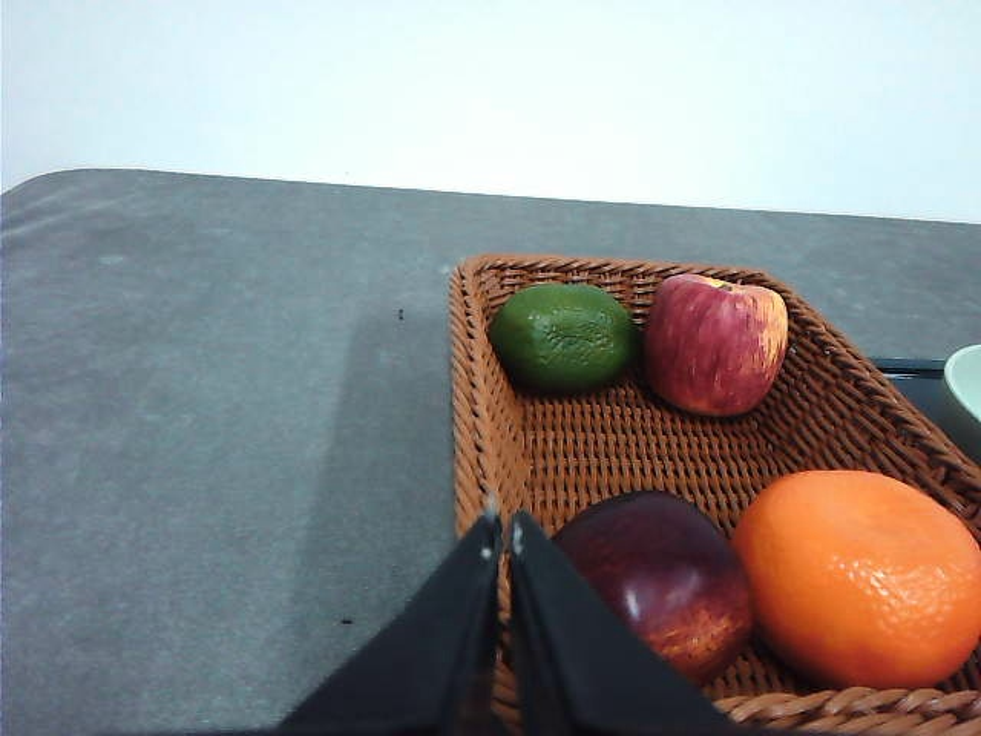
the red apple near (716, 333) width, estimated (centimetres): 6.7
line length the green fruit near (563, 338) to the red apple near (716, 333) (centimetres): 7.4
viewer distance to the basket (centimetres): 33.3
